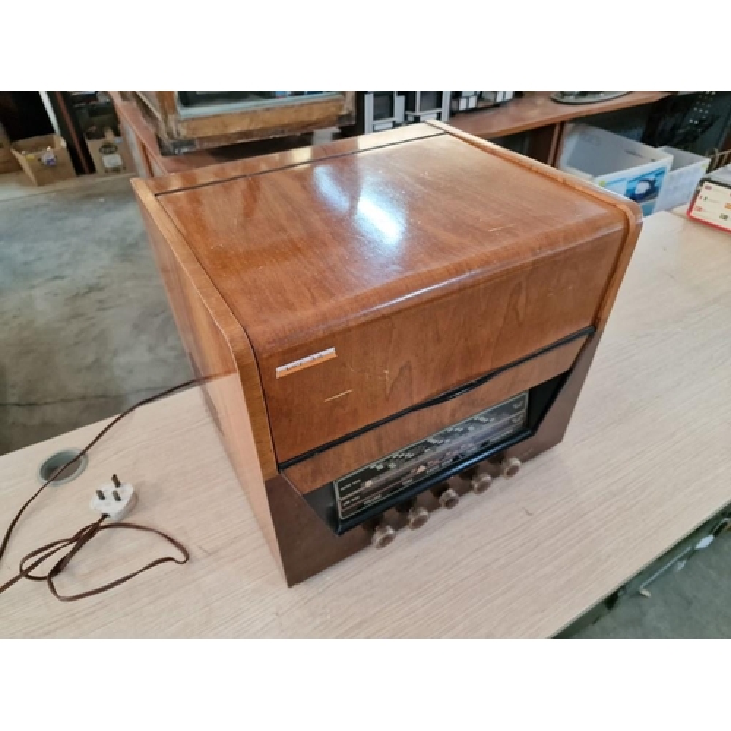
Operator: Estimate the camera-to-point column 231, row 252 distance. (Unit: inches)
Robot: Around 24.9 inches
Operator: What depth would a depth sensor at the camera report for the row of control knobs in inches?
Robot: Around 30.6 inches
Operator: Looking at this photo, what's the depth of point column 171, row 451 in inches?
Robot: Around 35.1 inches
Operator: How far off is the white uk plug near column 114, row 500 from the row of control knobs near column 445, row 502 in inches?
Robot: Around 15.4 inches
